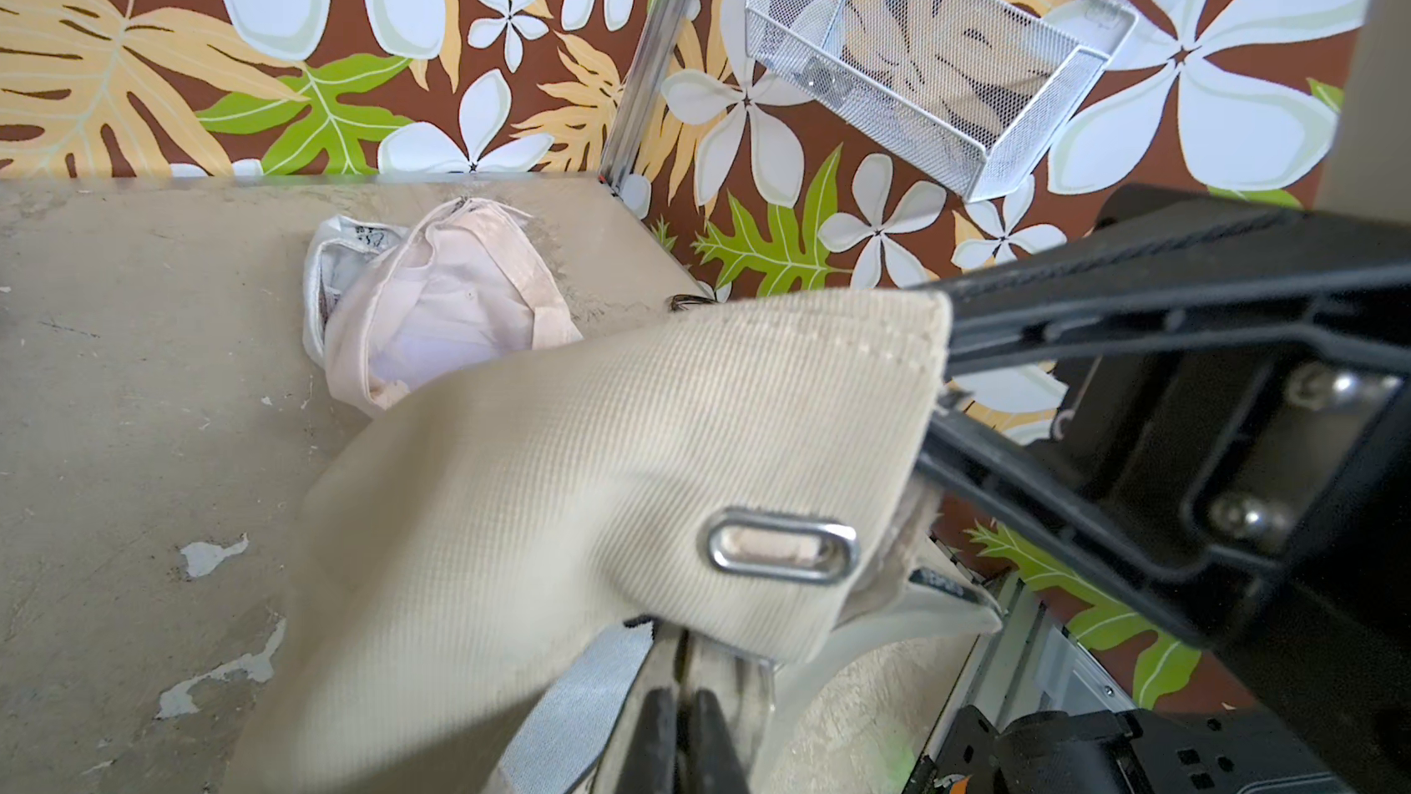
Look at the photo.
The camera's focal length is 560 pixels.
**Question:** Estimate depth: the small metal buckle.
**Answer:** ~0.083 meters

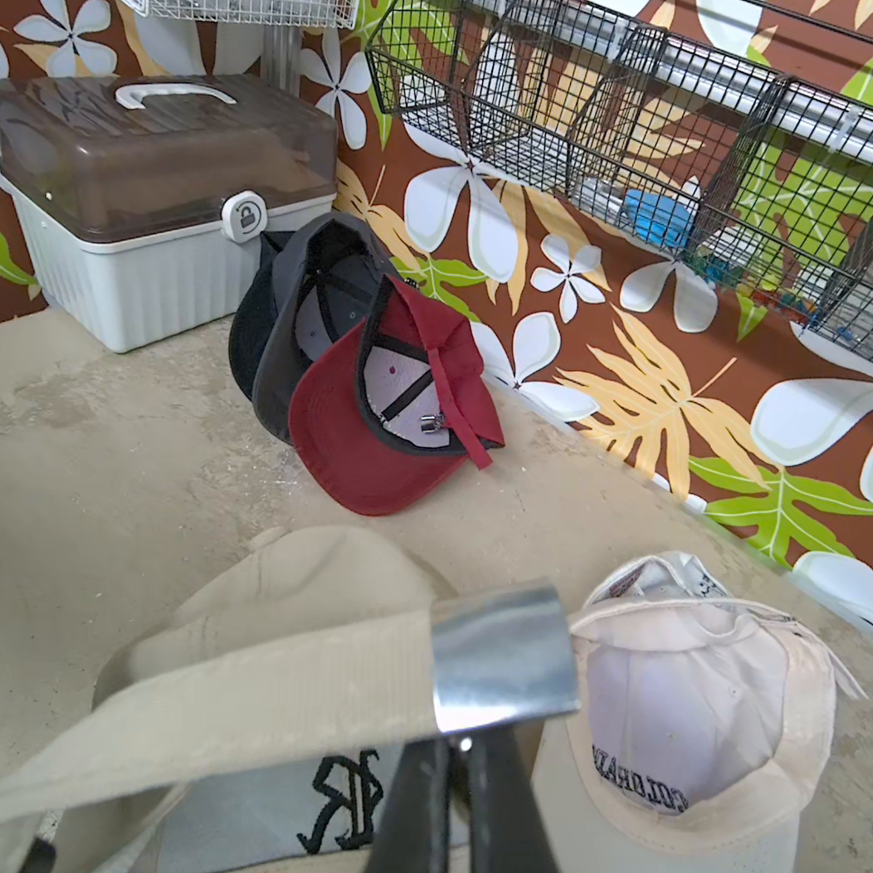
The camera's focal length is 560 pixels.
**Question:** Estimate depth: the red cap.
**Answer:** ~0.635 meters

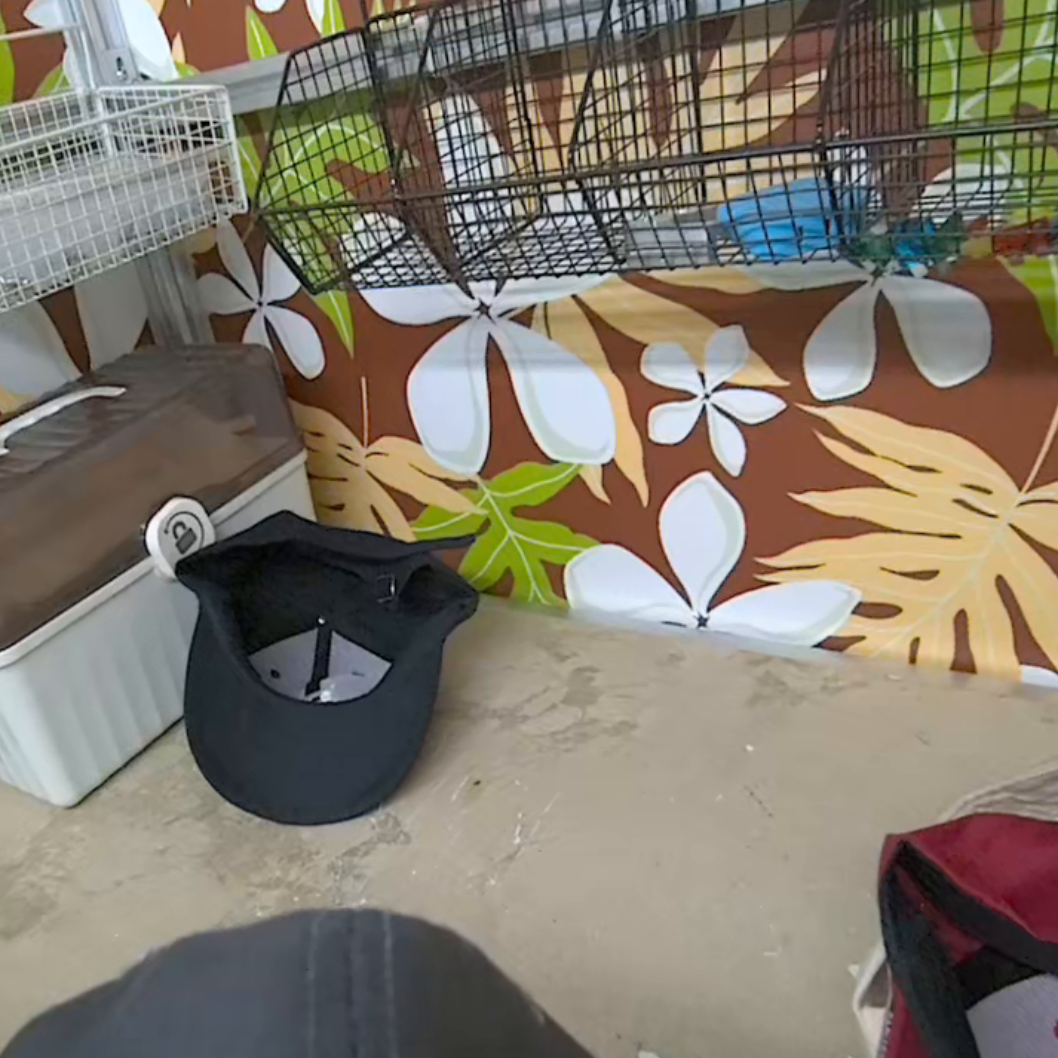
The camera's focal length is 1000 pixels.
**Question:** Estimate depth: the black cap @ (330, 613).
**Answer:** ~0.793 meters

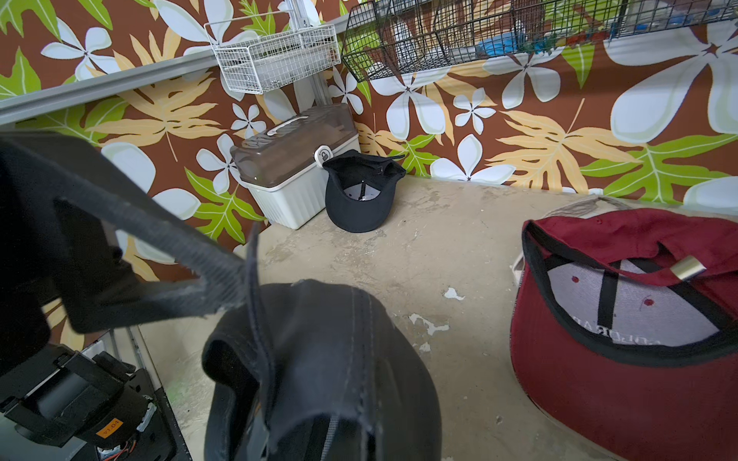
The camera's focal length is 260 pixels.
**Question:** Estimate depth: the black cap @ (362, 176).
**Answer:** ~0.749 meters

